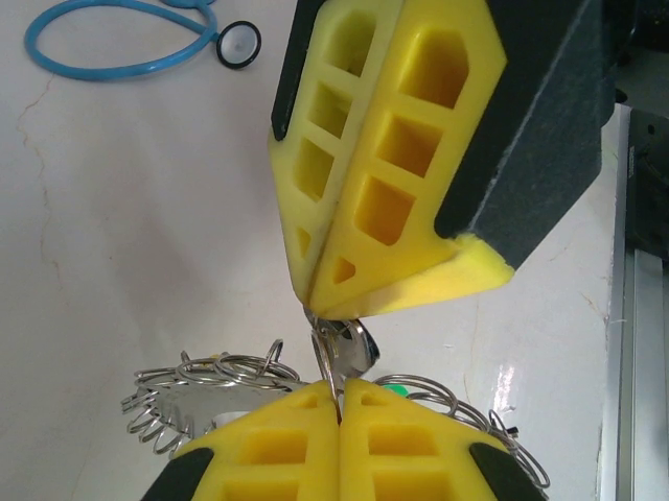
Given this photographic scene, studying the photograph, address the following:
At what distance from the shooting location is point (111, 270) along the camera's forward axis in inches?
10.24

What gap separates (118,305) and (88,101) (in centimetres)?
19.7

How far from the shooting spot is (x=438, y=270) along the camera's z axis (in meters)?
0.064

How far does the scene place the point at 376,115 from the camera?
0.220 ft

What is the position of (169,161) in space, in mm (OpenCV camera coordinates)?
(-127, -68, 315)

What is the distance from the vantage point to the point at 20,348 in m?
0.228

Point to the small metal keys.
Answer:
(354, 346)

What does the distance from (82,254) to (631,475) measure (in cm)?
35.6

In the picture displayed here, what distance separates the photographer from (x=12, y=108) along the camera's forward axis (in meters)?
0.325

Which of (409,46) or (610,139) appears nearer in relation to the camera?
(409,46)

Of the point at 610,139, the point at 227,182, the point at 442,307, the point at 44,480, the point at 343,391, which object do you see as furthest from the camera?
the point at 610,139

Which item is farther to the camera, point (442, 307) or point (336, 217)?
point (442, 307)

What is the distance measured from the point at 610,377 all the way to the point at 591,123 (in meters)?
0.260

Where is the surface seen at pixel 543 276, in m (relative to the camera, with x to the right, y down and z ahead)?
(0.151, 0.019, 0.297)

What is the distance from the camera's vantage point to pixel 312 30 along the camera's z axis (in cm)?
7.6

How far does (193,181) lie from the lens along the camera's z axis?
30.7 centimetres

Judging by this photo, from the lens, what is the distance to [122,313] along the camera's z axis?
0.807ft

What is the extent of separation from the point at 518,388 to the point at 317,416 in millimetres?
217

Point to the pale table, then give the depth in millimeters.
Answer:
(125, 208), 287 millimeters
